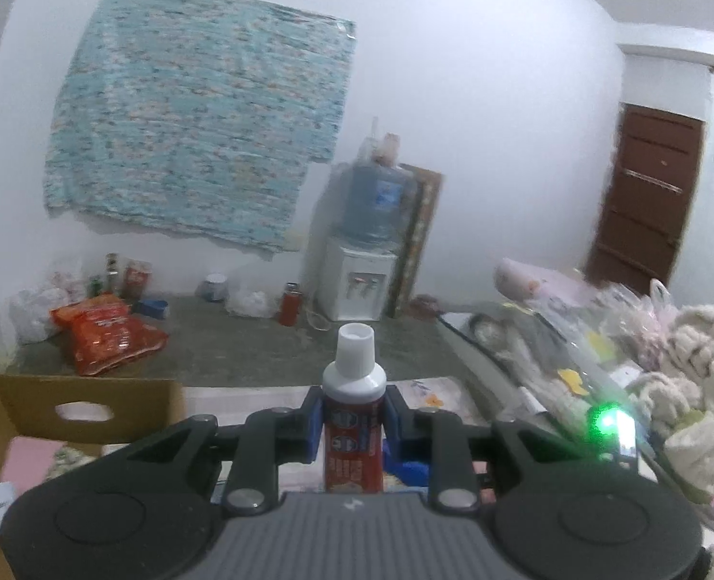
<question>Of the red bottle located at [353, 439] and the cardboard box located at [85, 408], which is a longer way from the camera?</question>
<answer>The cardboard box.</answer>
<question>Of point [139, 402] and point [235, 235], which is a longer way from the camera?</question>
<answer>Point [235, 235].</answer>
<question>Of point [207, 87] and point [515, 199], which is a longer way from the camera?</question>
<answer>Point [515, 199].</answer>
<question>the depth at point [298, 145]? Roughly is fine.</question>
<answer>153 centimetres.</answer>
<question>How much distance separates the camera from point [73, 243]? Roughly is fine.</question>
<answer>128 centimetres.</answer>
<question>For this image, determine the depth of point [87, 187]. Roughly is fine.</question>
<answer>121 centimetres.</answer>
